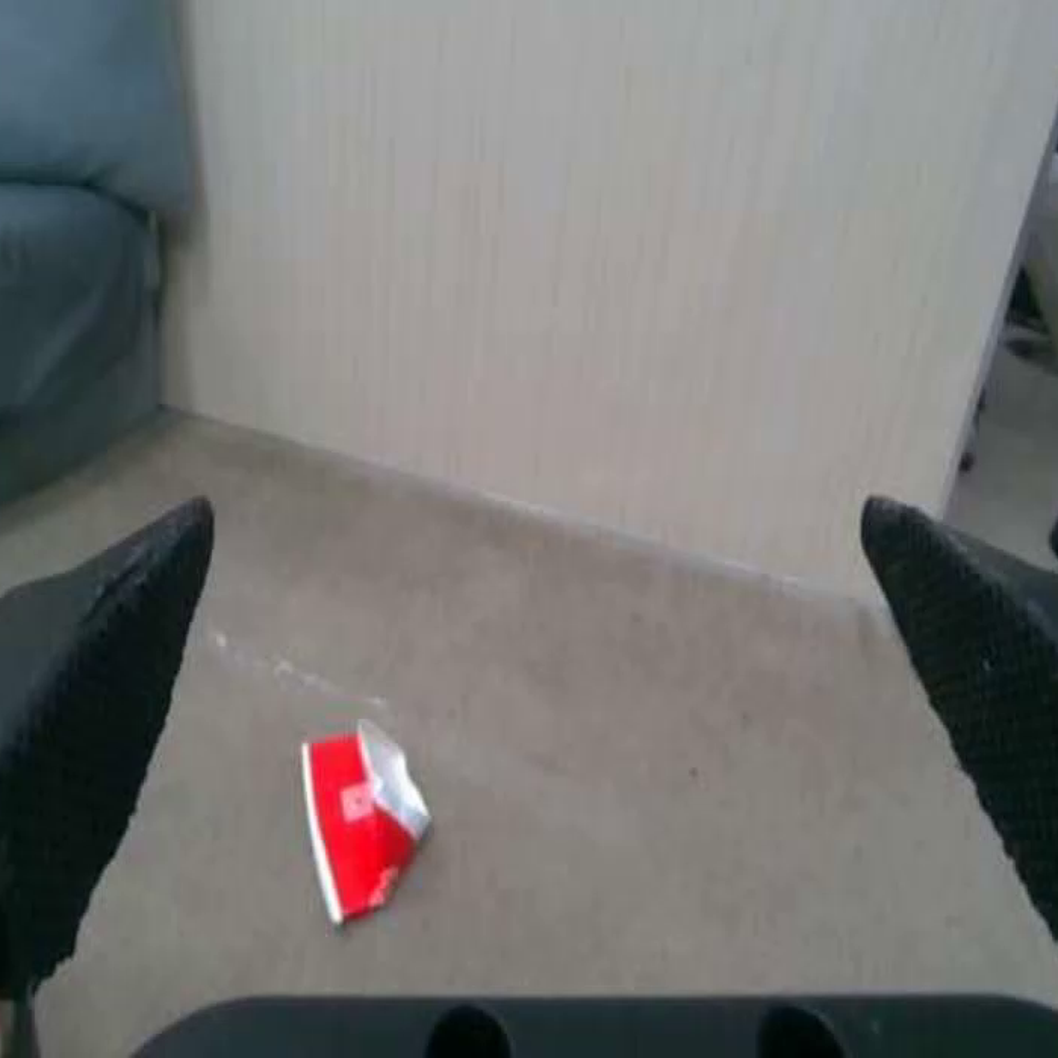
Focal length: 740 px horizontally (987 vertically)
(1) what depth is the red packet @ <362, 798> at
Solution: It's 64.9 centimeters away.
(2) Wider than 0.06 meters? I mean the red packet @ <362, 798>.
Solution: yep
